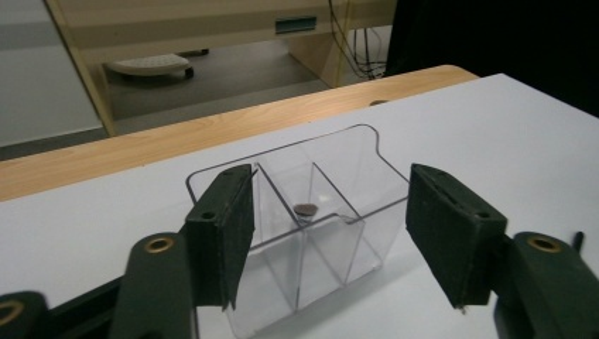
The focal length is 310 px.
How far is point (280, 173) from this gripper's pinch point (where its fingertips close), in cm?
9.4

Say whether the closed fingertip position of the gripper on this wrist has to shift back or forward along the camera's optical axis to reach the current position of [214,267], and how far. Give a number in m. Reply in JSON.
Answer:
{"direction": "back", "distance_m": 0.038}

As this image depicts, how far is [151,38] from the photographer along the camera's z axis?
3.900 feet

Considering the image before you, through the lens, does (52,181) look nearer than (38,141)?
Yes

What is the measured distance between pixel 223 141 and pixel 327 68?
4.939 ft

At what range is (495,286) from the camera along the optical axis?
0.229 feet

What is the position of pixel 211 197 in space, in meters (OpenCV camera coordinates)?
(-0.024, 0.008, 0.084)

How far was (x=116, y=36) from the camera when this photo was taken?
1126 mm

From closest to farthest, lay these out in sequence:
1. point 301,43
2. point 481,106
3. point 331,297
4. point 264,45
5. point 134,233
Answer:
point 331,297 → point 134,233 → point 481,106 → point 301,43 → point 264,45

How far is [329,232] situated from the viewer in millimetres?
167

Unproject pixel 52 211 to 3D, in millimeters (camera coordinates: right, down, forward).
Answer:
(-222, 37, 273)

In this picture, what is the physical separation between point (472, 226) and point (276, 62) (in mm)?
2050

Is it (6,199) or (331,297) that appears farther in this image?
(6,199)

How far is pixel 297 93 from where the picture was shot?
5.576 feet

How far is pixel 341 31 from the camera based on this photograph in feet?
5.13

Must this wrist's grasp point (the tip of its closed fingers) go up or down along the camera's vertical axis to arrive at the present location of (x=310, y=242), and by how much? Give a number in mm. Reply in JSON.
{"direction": "down", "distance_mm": 32}

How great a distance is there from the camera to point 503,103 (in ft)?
1.52

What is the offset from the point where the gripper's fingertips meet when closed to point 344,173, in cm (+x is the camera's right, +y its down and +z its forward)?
(2.3, -0.5, 11.6)

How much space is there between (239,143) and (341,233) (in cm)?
21.6

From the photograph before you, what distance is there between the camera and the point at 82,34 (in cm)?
107.6

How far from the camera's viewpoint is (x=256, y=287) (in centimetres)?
17.2

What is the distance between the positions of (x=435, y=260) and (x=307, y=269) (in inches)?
4.26

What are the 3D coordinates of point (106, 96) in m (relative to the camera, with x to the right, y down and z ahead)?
(-0.907, -0.342, 1.429)

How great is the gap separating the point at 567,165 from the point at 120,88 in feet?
6.15

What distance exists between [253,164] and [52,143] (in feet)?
4.64

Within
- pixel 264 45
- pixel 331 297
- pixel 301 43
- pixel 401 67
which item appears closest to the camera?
pixel 331 297

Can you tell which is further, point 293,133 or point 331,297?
point 293,133
